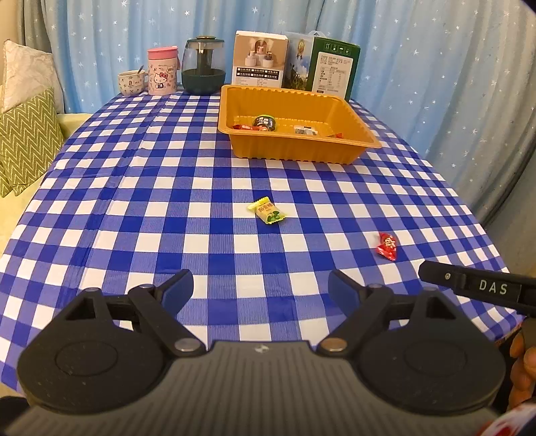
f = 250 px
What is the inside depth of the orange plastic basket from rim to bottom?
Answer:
approximately 6 centimeters
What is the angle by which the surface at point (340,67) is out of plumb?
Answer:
approximately 2°
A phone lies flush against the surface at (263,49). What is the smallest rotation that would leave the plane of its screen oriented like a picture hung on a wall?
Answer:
approximately 2°
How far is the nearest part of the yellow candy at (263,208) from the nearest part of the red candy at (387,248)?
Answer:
approximately 12 centimeters
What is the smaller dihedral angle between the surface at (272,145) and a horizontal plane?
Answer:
approximately 70°
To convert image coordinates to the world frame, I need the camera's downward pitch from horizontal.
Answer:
approximately 45°
